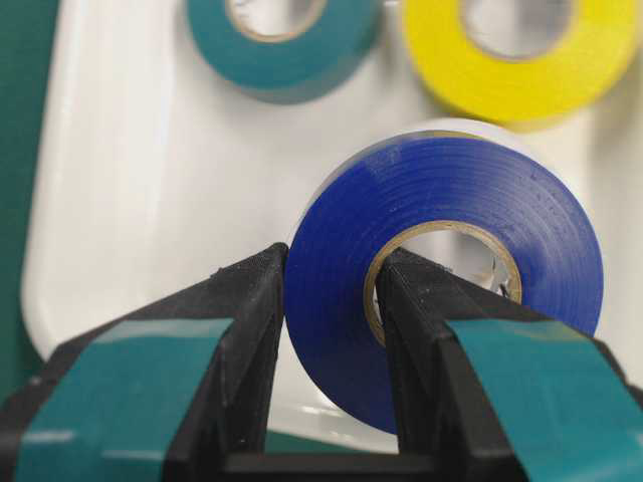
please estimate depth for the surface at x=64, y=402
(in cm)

Depth: 7.9 cm.

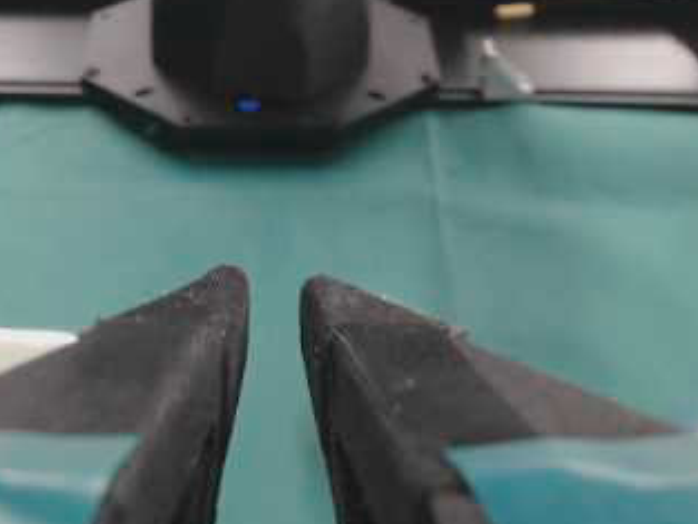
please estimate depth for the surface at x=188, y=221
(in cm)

Depth: 70.2 cm.

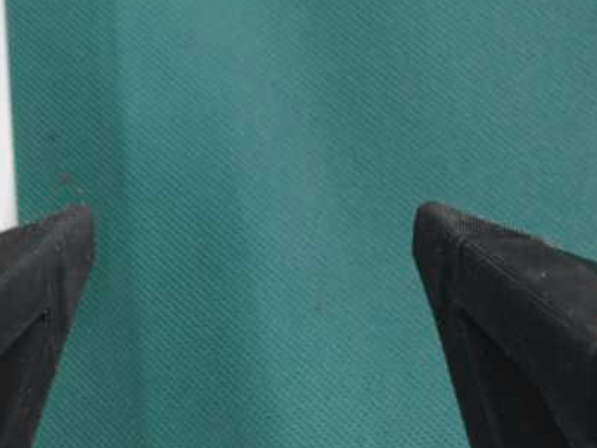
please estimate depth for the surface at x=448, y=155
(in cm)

Depth: 22.0 cm.

